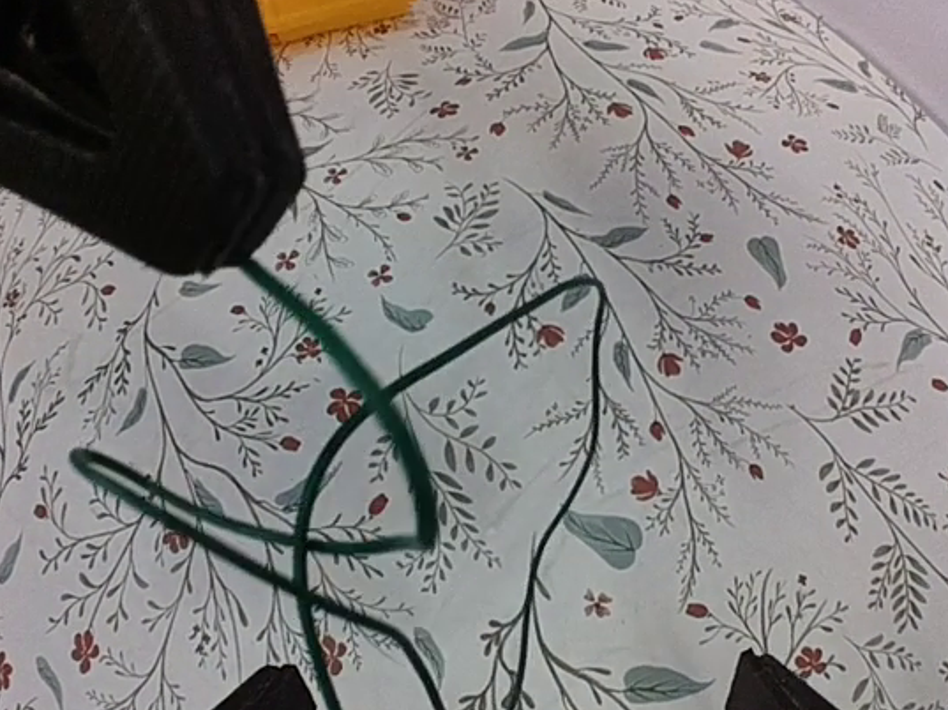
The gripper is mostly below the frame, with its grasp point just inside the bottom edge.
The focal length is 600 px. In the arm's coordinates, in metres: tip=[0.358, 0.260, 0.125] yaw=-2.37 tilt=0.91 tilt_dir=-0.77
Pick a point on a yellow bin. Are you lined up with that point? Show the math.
Yellow bin: pixel (302, 4)
Where the gripper would land if lowered straight down: (528, 686)
Offset right in the image ≈ -0.144 m
Offset up in the image ≈ 0.416 m
Image right, in the arm's axes = (cos(yaw), sin(yaw)) = (cos(-2.37), sin(-2.37)) = (-0.717, -0.697)
Image up, in the arm's axes = (-sin(yaw), cos(yaw)) = (0.697, -0.717)
Move = offset right × image right + offset up × image up = -0.144 × (-0.717, -0.697) + 0.416 × (0.697, -0.717) = (0.393, -0.198) m
Goal = tip + move = (0.358, 0.260) + (0.393, -0.198) = (0.751, 0.062) m
Distance to move = √(0.393² + (-0.198)²) = 0.440 m
Lined up (within 0.02 m)? 0.440 ≥ 0.02, so no
